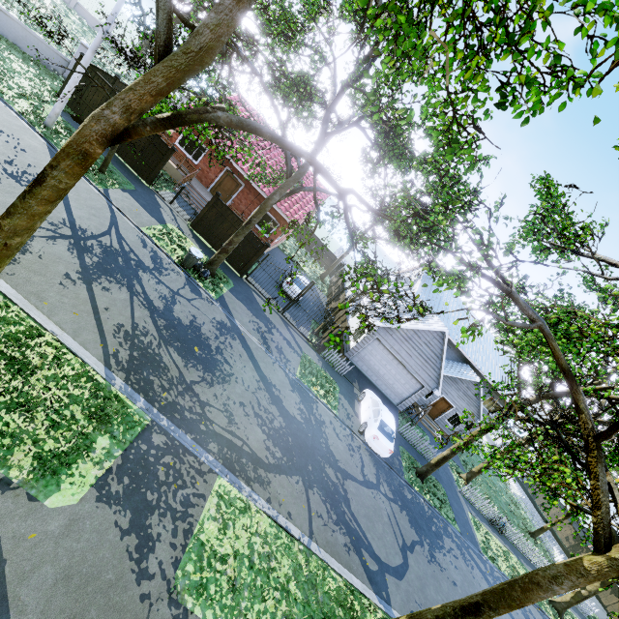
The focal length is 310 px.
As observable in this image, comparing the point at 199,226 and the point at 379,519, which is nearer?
the point at 379,519

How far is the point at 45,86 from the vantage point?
16.3 m

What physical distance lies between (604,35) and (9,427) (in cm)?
1046

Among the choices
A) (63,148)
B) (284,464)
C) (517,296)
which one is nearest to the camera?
(63,148)

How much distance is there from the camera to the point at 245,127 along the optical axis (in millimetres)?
5926

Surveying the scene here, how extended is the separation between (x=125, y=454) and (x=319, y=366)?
12290 millimetres

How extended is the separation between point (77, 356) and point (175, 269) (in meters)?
6.85

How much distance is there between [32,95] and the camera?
1452 centimetres

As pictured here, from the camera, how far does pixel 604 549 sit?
19.3 ft

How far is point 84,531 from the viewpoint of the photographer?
537 centimetres

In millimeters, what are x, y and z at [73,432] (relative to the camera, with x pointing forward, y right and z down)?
(6309, -4820, 2514)

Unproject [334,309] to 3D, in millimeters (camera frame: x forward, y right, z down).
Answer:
(24906, 1985, -39)

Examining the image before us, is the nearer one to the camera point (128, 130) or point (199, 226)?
point (128, 130)

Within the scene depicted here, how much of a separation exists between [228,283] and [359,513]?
12.0 m

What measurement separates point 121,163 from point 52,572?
58.7 feet

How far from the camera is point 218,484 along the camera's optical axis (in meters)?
8.03

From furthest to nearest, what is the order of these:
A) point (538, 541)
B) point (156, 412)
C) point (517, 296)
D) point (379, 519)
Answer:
point (538, 541) → point (379, 519) → point (156, 412) → point (517, 296)

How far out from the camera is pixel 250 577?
22.9 feet

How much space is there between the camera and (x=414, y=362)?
68.7 feet

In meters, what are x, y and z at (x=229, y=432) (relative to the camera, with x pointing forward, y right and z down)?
(9.59, -2.47, 3.82)

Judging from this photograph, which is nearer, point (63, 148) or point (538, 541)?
point (63, 148)

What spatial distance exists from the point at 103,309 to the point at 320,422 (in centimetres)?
973

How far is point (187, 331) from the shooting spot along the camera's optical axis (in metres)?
11.4
